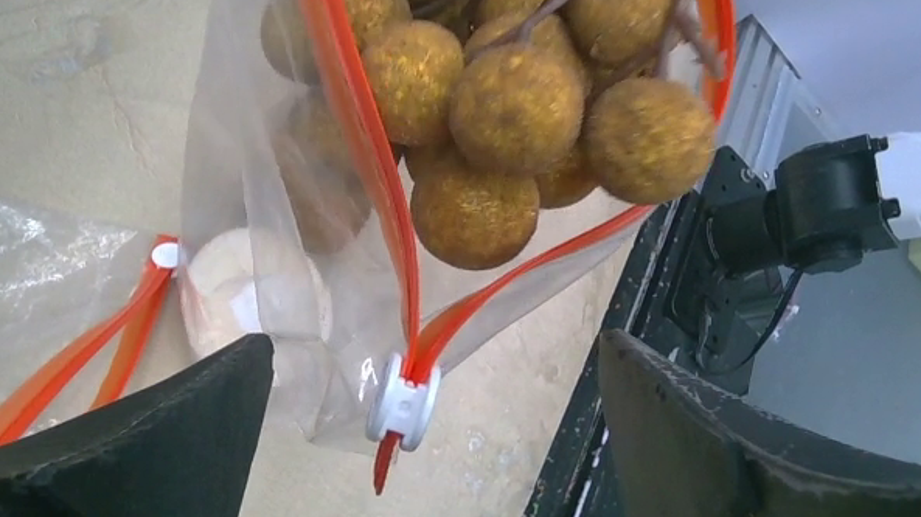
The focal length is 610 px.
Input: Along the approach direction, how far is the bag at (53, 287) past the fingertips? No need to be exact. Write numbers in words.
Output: nine centimetres
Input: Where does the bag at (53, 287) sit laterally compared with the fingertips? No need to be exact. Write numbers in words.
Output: left eighteen centimetres
